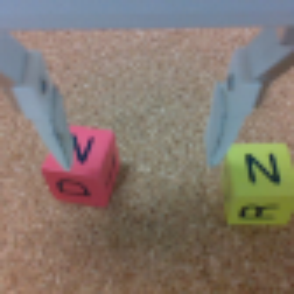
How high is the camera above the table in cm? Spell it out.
twenty-one centimetres
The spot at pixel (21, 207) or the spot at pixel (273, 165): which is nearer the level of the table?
the spot at pixel (21, 207)
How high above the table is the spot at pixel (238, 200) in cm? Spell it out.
three centimetres
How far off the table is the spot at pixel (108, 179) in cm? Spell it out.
two centimetres
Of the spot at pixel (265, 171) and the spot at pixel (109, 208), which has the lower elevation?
the spot at pixel (109, 208)
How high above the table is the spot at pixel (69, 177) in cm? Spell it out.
three centimetres
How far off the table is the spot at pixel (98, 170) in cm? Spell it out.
four centimetres
